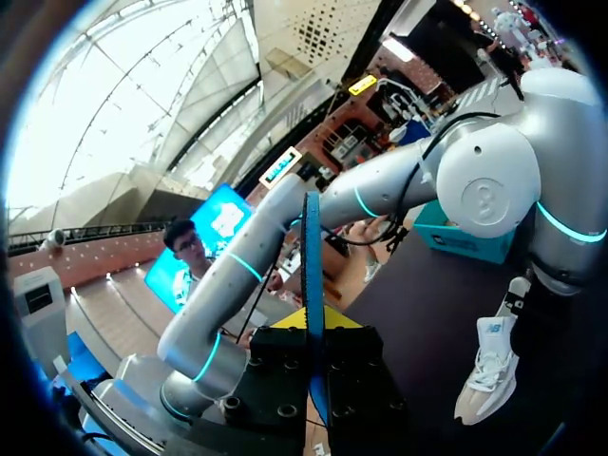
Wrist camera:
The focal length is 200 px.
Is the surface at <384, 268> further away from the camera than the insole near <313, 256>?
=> Yes.
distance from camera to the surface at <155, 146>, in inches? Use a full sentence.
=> The surface at <155, 146> lies at roughly 136.8in from the camera.
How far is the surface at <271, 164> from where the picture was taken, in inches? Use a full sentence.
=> The camera sees the surface at <271, 164> at a depth of 263.9in.
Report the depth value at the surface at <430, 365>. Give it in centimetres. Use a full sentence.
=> Seen from the camera, the surface at <430, 365> lies at a depth of 37.9cm.
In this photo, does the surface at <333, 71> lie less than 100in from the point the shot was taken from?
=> No.
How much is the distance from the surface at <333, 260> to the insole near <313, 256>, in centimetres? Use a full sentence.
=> The surface at <333, 260> and the insole near <313, 256> are 310.6cm apart.
